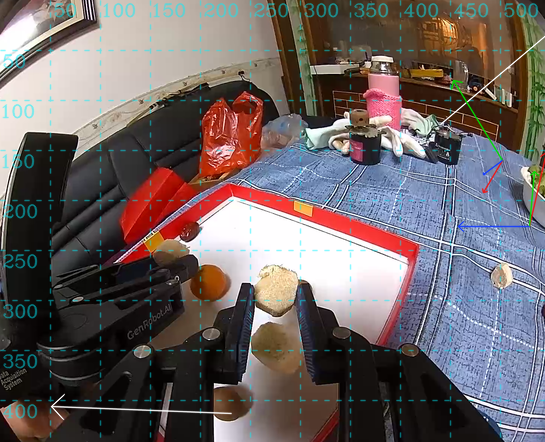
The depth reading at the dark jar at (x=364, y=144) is 13.3 in.
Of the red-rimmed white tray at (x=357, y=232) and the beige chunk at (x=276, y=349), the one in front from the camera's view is the beige chunk.
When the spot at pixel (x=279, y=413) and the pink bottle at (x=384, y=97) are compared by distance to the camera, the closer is the spot at pixel (x=279, y=413).
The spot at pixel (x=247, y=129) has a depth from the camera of 31.0 in.
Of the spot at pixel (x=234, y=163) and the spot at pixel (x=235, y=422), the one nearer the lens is the spot at pixel (x=235, y=422).
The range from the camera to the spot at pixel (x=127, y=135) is 34.9 in.
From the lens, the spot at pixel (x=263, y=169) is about 15.1 in away.
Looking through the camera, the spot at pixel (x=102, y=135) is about 35.9 in away.
